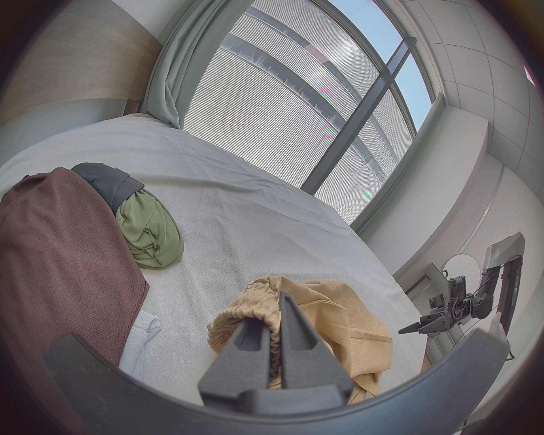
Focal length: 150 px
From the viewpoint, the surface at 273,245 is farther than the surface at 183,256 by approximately 0.16 metres.
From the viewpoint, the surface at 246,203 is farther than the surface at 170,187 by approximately 0.17 metres.
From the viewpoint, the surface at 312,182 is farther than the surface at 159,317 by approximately 1.32 metres.
